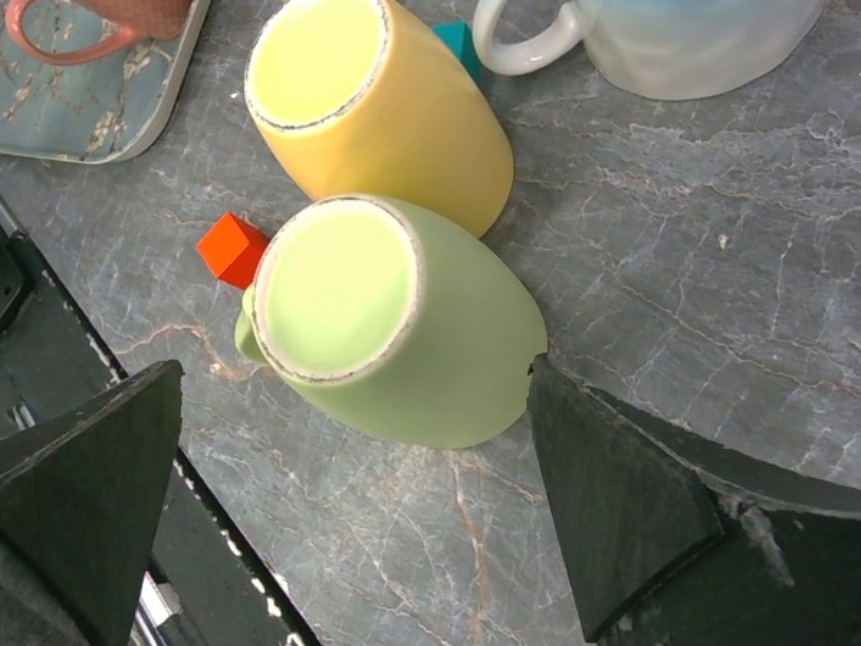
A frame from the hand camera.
If a gradient fades the image to black at its bottom edge, which of the green mug at column 391, row 321 or the teal block at column 454, row 28 would be dimmed more?
the green mug
To touch the teal block at column 454, row 28, would the camera have to travel farther than the green mug at column 391, row 321 is from it?
yes
Suppose the gripper picks items starting from the bottom of the frame and working up. Which of the teal block at column 454, row 28 or the green mug at column 391, row 321 does it pick second?
the teal block
